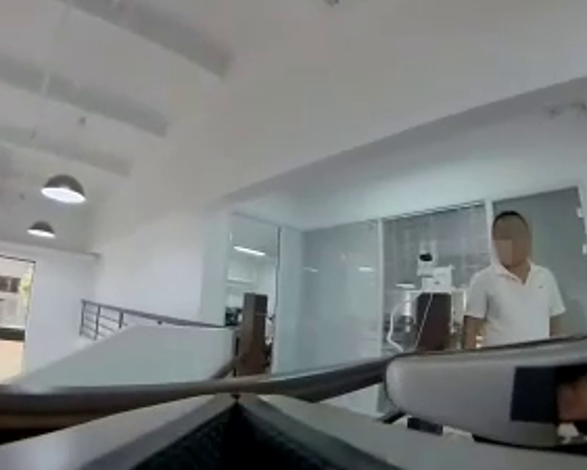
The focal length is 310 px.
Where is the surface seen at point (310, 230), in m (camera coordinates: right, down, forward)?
(0.253, -0.064, 4.752)

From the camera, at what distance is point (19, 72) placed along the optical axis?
2.771 meters

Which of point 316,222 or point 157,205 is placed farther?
point 316,222

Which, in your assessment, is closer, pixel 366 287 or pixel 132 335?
pixel 132 335

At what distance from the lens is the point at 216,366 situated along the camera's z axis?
2.238 metres

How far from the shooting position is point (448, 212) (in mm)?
3505

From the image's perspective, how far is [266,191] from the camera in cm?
277.0

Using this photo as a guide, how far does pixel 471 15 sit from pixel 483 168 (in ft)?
6.195

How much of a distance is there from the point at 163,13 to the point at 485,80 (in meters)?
2.803

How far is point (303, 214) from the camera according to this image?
4463 millimetres

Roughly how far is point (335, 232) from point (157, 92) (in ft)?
10.032

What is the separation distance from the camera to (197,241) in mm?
3457

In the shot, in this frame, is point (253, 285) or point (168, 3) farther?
point (253, 285)

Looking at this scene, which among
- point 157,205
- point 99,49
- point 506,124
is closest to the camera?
point 506,124

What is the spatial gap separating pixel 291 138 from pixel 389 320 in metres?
2.476

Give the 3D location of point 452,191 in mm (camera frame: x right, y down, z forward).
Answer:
(1763, -486, 3402)

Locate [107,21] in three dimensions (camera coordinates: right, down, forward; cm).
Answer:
(-166.7, -206.0, 232.7)

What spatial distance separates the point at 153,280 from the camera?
4.009 m

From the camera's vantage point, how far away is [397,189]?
372.6cm

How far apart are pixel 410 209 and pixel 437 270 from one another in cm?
78.6

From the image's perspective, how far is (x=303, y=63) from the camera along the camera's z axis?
97.61 inches

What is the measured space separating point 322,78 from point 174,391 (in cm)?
238.1

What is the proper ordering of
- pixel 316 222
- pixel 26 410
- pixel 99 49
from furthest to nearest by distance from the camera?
pixel 316 222
pixel 99 49
pixel 26 410
